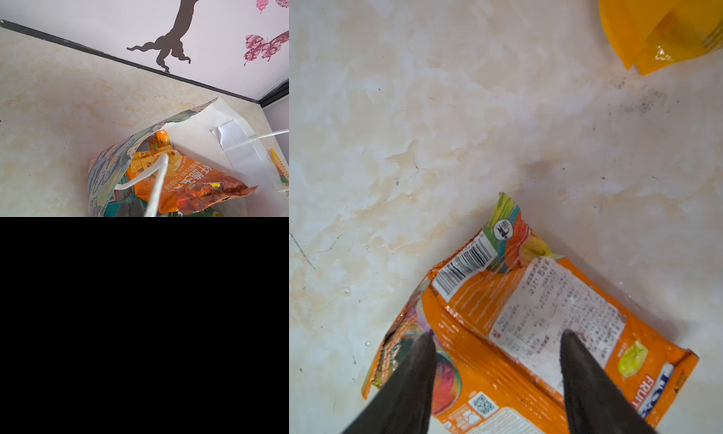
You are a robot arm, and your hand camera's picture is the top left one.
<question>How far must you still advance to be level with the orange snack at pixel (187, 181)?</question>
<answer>95 millimetres more.</answer>
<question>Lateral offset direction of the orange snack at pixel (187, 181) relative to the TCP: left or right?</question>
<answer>Right, as far as I can tell.</answer>
